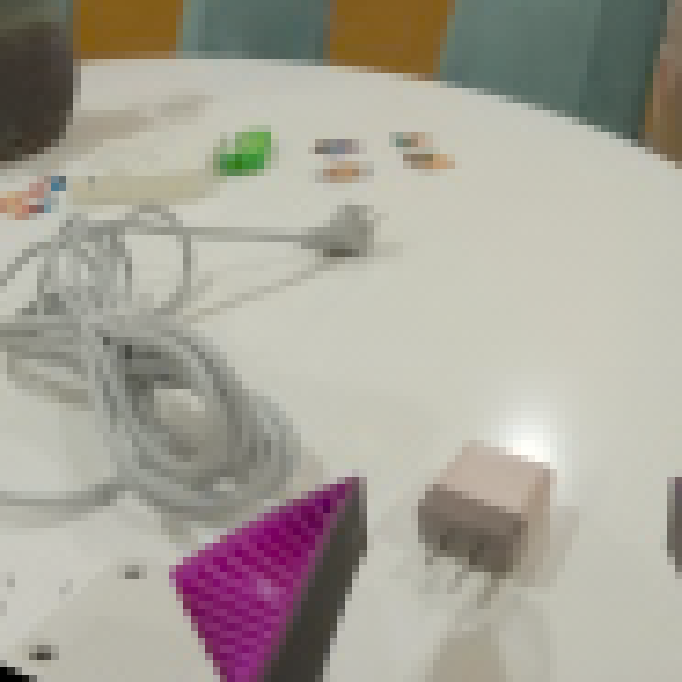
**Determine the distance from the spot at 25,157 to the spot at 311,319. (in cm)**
59.3

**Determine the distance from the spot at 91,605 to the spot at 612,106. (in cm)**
111.6

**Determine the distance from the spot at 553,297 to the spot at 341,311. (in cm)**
13.4

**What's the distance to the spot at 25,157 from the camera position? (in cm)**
76.0

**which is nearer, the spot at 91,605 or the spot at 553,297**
spot at 91,605

